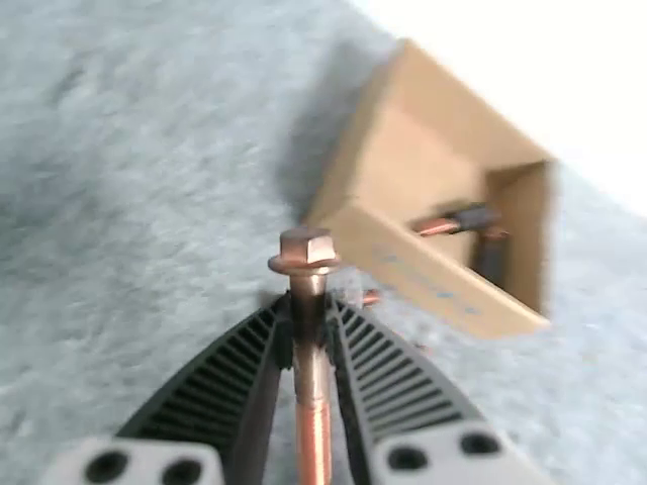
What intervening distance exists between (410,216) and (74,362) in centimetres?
22.8

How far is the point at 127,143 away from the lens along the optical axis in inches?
9.67

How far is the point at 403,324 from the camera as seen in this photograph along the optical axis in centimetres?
29.1

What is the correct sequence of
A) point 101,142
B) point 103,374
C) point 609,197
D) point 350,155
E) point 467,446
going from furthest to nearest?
1. point 609,197
2. point 350,155
3. point 101,142
4. point 103,374
5. point 467,446

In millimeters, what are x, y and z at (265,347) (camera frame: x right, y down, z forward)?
(-14, 24, 105)

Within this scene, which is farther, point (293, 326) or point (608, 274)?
point (608, 274)

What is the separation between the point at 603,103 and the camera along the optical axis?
0.40 m

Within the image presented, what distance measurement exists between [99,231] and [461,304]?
206 millimetres

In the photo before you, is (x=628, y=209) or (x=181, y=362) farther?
(x=628, y=209)

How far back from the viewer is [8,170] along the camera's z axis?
0.692ft

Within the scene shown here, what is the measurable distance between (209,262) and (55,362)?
3.26 inches

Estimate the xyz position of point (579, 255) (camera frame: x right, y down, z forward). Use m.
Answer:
(0.238, 0.012, 0.427)

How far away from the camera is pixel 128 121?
25.1cm

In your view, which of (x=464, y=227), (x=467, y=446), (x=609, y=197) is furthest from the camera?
(x=609, y=197)

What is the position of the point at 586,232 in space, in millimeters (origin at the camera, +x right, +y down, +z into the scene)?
(258, -9, 450)

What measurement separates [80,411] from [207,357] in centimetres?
12.2

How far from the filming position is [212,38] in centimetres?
30.4

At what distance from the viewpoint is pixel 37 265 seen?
0.20 metres

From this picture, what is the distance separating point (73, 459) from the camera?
0.07 meters

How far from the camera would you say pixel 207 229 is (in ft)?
0.82

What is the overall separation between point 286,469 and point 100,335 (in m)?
0.11

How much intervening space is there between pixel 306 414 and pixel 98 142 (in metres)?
0.18

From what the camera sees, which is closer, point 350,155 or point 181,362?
point 181,362
